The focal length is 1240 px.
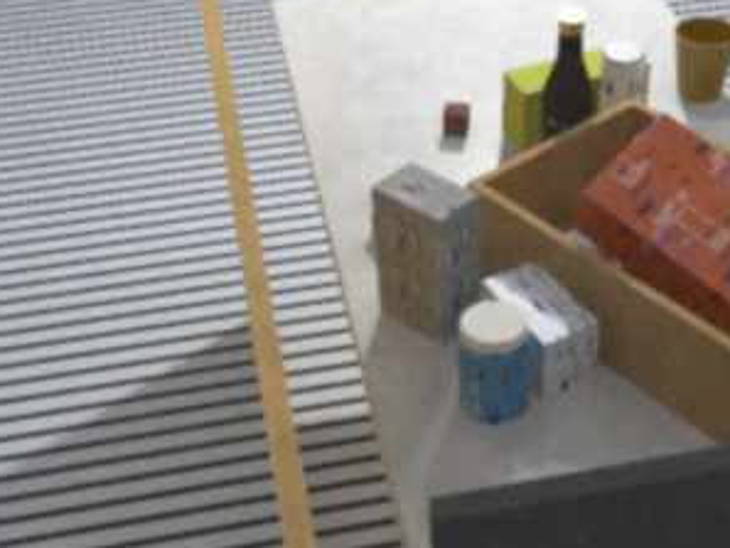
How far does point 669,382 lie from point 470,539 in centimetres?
47.3

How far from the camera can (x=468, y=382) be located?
118.4cm

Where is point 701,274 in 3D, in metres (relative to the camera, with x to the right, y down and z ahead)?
(0.327, -0.001, 1.184)

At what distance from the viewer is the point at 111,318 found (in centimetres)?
237.3

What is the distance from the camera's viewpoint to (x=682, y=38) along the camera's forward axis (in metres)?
1.665

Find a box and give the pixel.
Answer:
(426, 251)

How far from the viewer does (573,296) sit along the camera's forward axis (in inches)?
49.65

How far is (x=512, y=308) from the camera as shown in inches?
46.46

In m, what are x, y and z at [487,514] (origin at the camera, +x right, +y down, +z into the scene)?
(0.078, 0.152, 0.773)

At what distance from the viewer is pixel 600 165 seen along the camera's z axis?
4.778ft

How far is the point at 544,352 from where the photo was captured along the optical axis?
3.911ft

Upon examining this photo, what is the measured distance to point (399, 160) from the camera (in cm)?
159.3

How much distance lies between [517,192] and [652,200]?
0.193m
